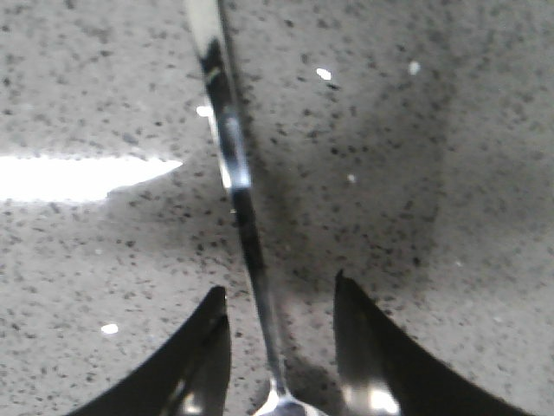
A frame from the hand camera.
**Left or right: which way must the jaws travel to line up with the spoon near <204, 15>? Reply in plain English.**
Horizontally, the spoon near <204, 15> is offset from the gripper to the left.

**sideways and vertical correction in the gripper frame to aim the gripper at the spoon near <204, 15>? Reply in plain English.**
To line the gripper up with the spoon near <204, 15> in its own frame, it should move 2.3 cm to the left and 7.6 cm up.

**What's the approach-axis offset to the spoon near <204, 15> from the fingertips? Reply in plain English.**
Along the gripper's pointing direction, the spoon near <204, 15> lies ahead of the fingertips by 3.1 cm.

